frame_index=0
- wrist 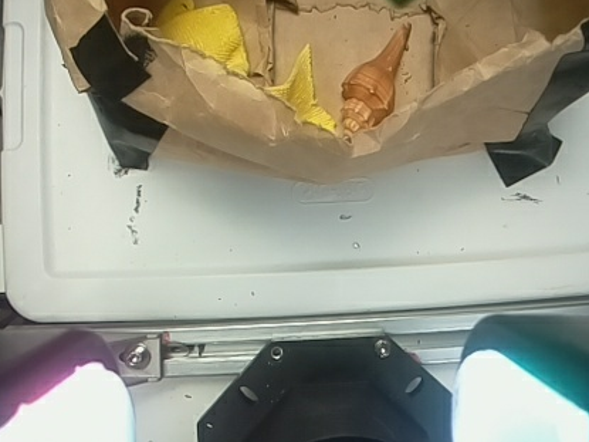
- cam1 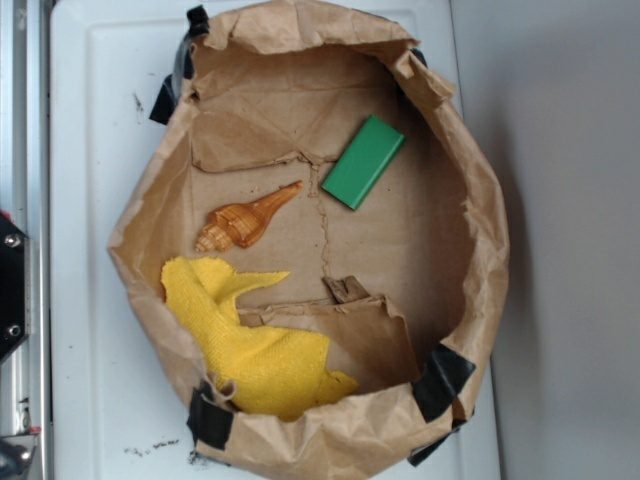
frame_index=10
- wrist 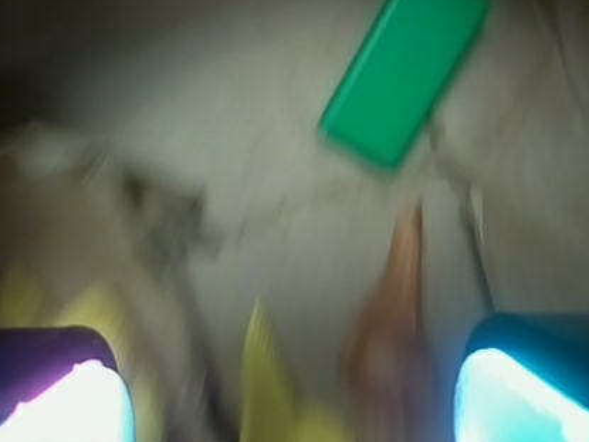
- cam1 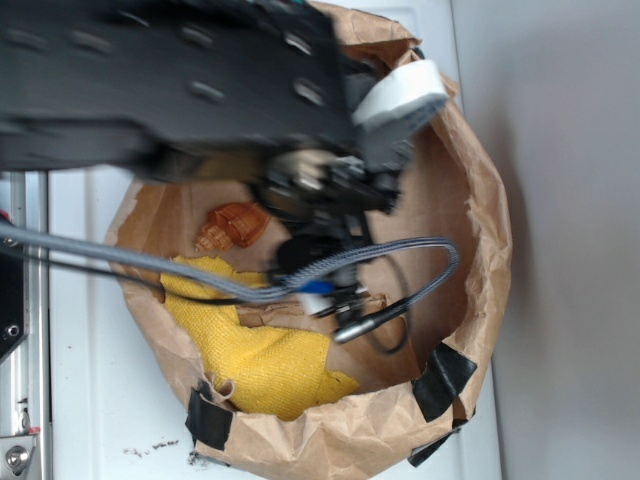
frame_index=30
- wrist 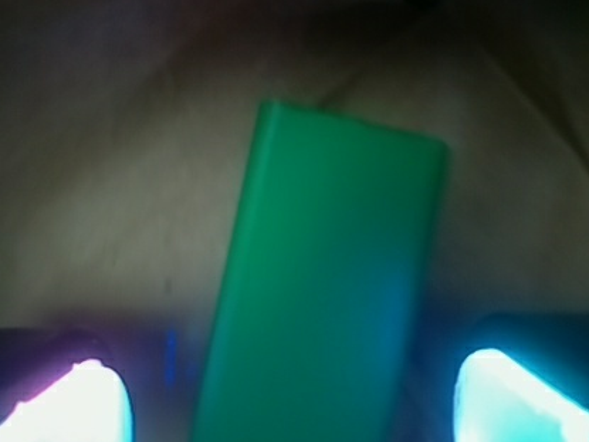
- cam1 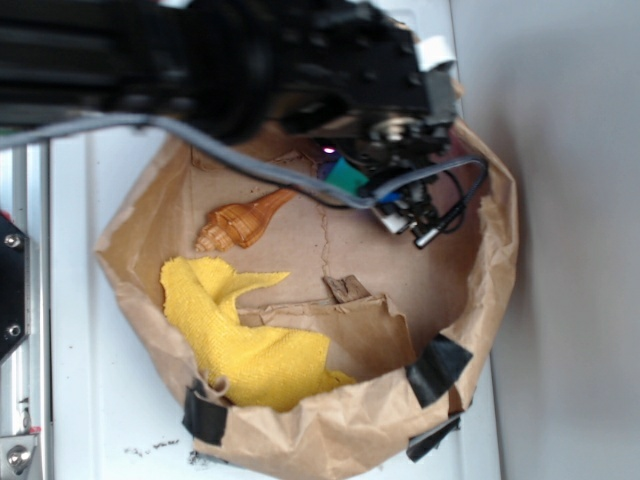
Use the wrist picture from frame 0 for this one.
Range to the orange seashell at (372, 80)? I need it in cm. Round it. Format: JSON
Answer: {"estimate_cm": 27}
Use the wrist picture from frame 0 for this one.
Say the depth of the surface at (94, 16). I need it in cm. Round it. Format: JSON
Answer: {"estimate_cm": 16}
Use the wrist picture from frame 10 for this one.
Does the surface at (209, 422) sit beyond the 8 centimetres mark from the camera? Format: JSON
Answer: {"estimate": true}
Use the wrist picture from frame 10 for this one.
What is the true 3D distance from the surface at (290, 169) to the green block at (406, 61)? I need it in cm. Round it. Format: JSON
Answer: {"estimate_cm": 5}
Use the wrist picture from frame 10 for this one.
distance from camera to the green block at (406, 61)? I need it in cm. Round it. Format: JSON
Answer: {"estimate_cm": 16}
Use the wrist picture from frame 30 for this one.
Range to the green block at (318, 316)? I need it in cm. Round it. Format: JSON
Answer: {"estimate_cm": 8}
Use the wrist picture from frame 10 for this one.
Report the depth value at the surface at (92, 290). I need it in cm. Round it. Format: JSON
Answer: {"estimate_cm": 16}
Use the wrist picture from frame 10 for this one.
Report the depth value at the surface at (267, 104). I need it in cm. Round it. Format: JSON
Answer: {"estimate_cm": 16}
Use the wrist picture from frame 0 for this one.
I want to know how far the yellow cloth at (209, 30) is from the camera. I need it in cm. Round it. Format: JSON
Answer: {"estimate_cm": 27}
